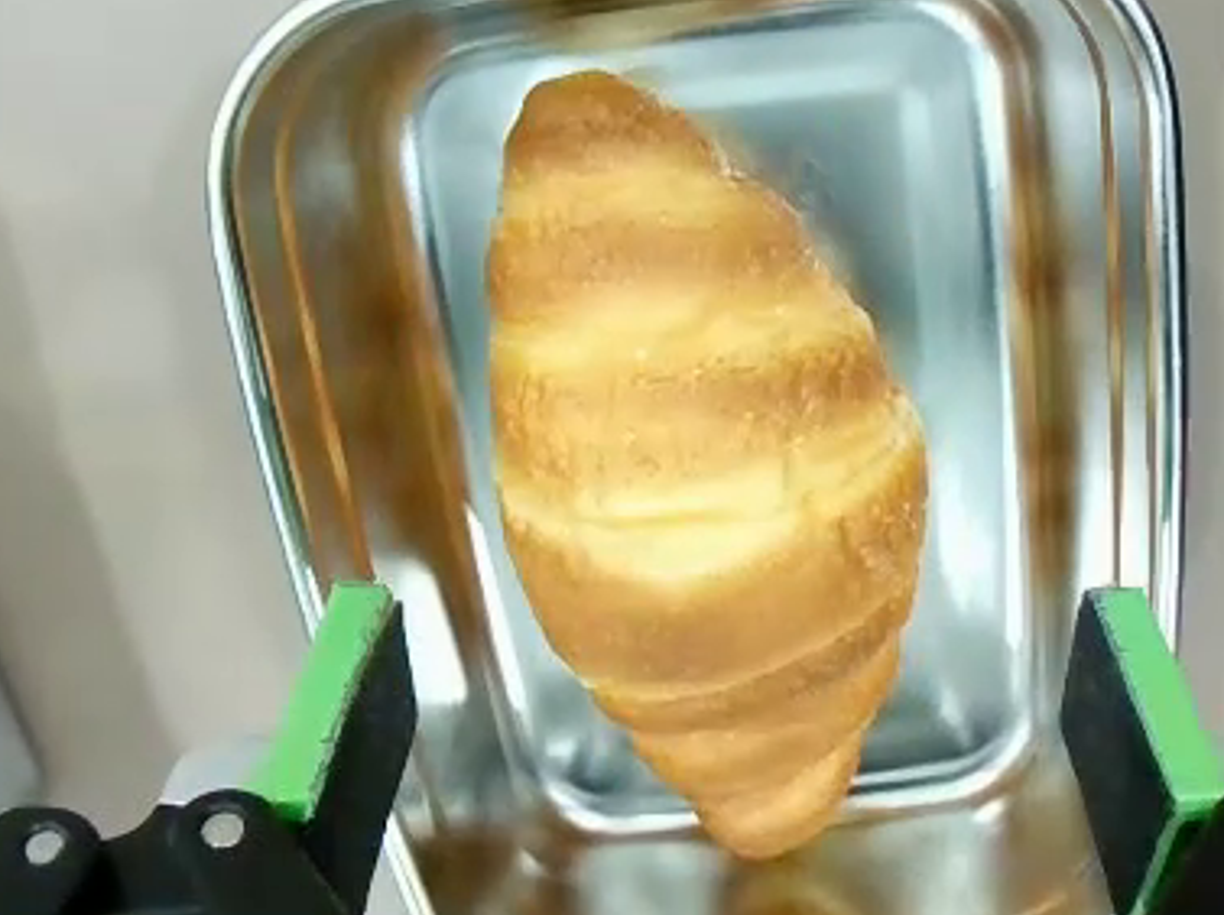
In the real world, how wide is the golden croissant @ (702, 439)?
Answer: 6.6 centimeters
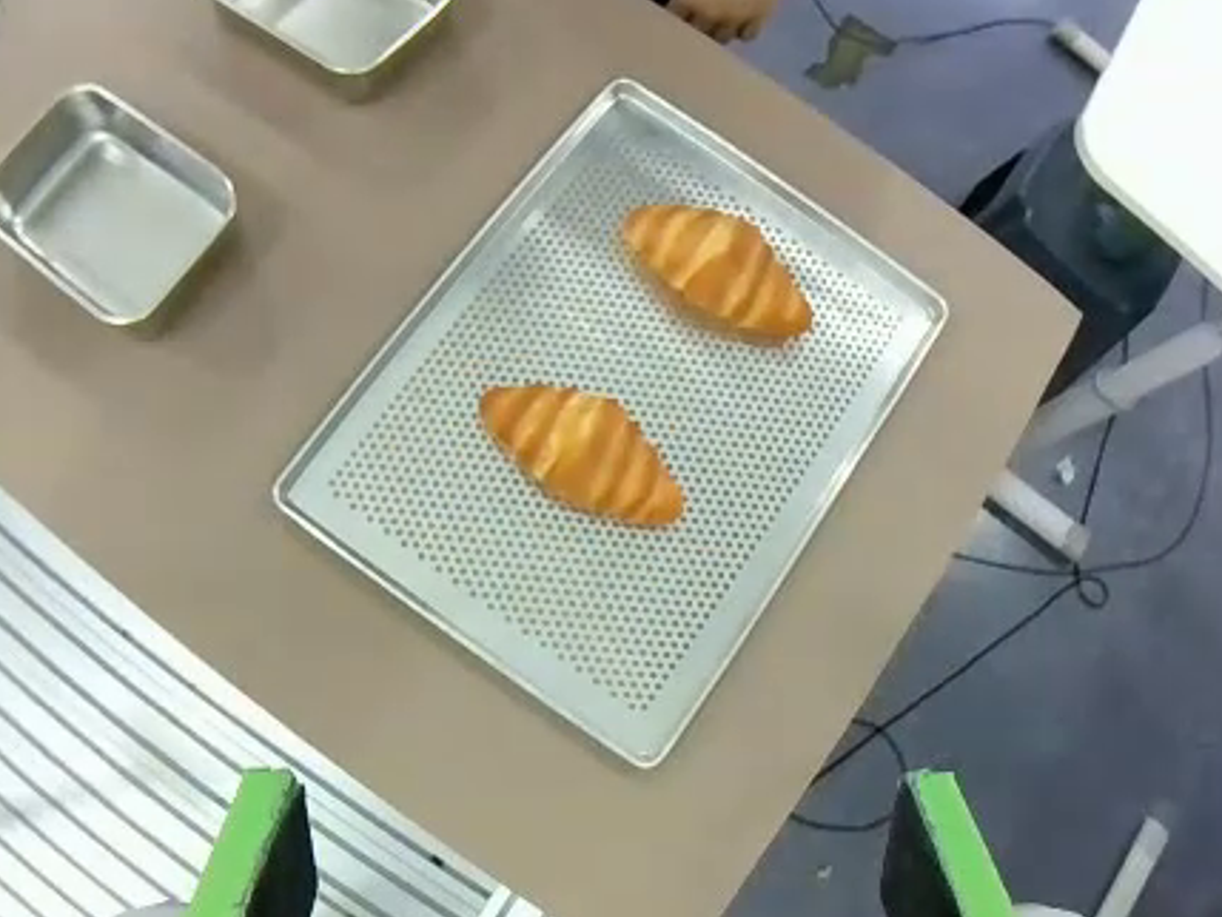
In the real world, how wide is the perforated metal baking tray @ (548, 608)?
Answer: 31.0 centimeters
